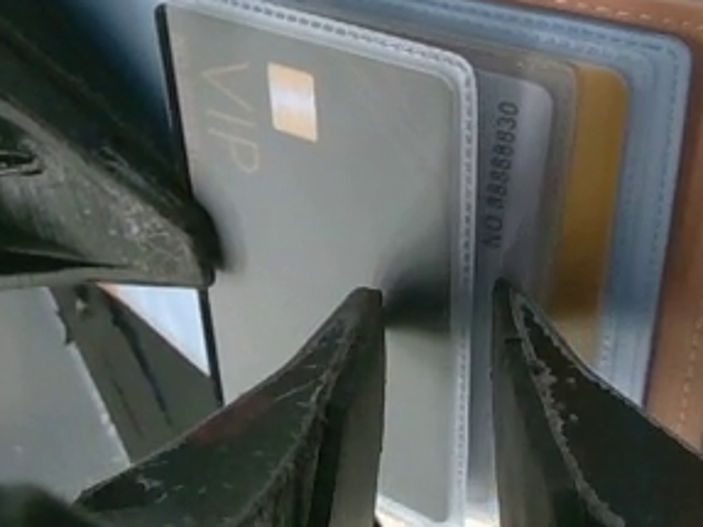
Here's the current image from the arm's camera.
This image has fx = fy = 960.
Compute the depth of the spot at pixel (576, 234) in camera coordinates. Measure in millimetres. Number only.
138

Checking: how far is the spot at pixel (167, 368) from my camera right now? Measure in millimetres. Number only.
345

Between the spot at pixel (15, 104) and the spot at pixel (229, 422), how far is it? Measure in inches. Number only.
3.7

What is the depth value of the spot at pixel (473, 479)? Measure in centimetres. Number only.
16.4

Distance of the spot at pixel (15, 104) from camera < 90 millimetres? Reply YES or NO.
NO

